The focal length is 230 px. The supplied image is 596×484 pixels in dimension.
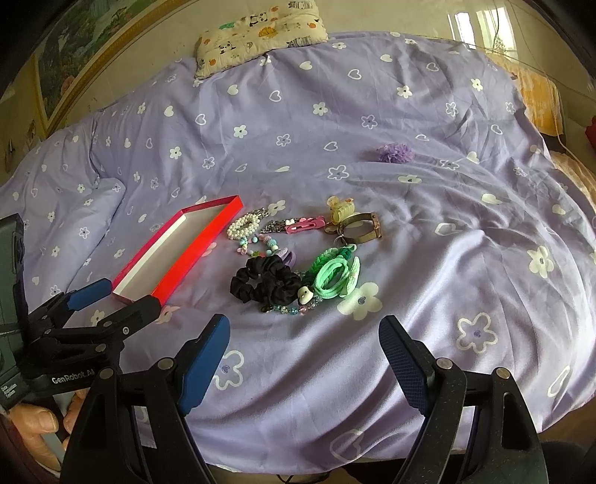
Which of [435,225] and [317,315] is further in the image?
[435,225]

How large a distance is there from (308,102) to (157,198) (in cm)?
56.7

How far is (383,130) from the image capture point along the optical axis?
520mm

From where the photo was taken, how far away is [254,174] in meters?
0.53

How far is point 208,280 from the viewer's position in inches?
11.71

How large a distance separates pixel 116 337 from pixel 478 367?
0.25 m

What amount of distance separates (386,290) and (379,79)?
586mm

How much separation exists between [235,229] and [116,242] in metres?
0.50

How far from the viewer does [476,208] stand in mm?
257

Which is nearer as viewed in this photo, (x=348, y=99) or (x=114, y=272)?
(x=114, y=272)

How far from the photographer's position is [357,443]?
129mm

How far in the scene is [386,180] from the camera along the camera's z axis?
37.3 cm

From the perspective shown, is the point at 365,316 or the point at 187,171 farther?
the point at 187,171

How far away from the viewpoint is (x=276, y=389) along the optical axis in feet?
0.55

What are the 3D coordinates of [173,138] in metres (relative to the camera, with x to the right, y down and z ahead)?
(-0.426, -0.384, 0.598)

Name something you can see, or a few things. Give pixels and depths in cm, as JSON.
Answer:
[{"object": "black scrunchie", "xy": [266, 285], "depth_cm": 23.1}]

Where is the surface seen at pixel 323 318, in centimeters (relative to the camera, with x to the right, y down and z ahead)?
(1.9, 5.7, 20.2)

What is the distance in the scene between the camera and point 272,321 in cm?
21.3
